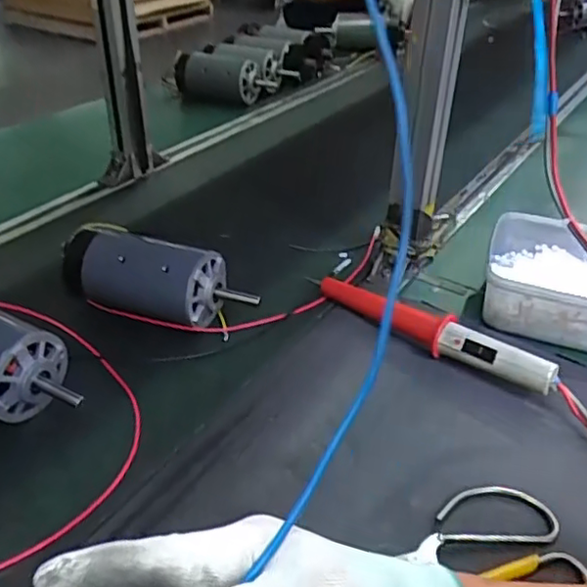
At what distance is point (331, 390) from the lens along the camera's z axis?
563mm

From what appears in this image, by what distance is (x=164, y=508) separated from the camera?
47.1cm

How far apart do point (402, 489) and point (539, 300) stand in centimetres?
23.6

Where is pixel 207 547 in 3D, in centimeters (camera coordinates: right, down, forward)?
(-3.7, 11.1, 27.5)

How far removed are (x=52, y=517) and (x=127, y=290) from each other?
0.783 ft

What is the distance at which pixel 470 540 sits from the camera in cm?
44.6

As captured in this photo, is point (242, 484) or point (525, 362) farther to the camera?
point (525, 362)

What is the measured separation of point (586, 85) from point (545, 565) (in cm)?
116.3

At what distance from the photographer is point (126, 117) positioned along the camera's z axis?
2.981 feet

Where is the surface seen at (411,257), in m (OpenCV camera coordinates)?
(0.133, -0.040, 0.705)

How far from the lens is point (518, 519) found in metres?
0.463

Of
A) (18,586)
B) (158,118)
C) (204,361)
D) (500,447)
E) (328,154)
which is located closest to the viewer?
(18,586)

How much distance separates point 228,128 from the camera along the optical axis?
3.920 feet

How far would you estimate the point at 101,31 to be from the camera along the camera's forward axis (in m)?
0.854

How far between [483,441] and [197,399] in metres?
0.250

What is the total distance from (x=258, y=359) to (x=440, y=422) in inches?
6.94

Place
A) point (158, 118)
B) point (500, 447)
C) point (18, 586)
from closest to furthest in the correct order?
point (18, 586), point (500, 447), point (158, 118)

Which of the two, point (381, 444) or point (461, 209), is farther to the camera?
point (461, 209)

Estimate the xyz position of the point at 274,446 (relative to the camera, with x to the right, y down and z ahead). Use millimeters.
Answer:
(-16, 126, 516)

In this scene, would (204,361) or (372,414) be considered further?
(204,361)

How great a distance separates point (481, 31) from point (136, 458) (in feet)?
5.399

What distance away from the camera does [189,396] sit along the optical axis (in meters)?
0.565

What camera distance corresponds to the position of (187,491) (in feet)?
1.588
